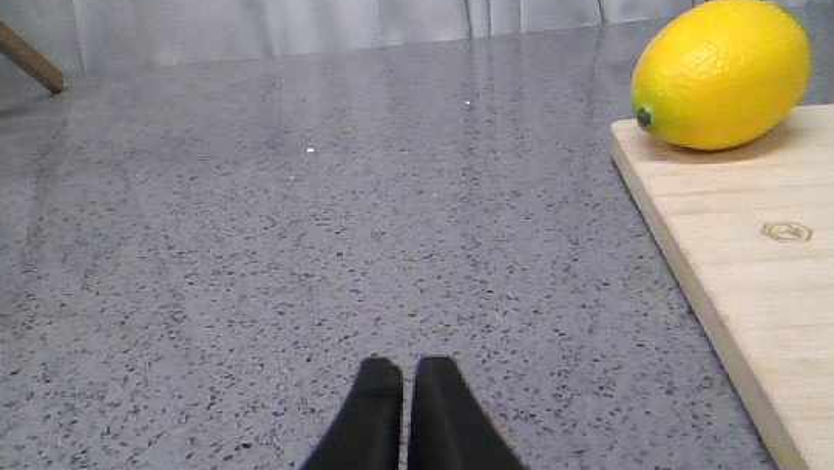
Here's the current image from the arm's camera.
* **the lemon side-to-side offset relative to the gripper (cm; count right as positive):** +14.0
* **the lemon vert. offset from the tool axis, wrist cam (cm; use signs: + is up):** +0.4
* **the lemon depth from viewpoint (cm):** 33.4
